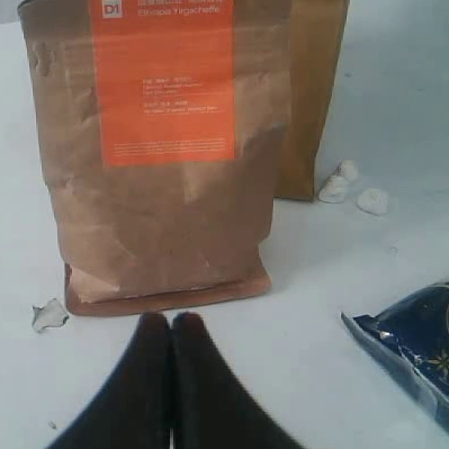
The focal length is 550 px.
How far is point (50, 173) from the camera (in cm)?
27.1
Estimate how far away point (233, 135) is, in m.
0.277
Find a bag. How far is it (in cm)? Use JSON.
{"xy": [160, 79], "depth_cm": 26.6}
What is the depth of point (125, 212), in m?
0.282
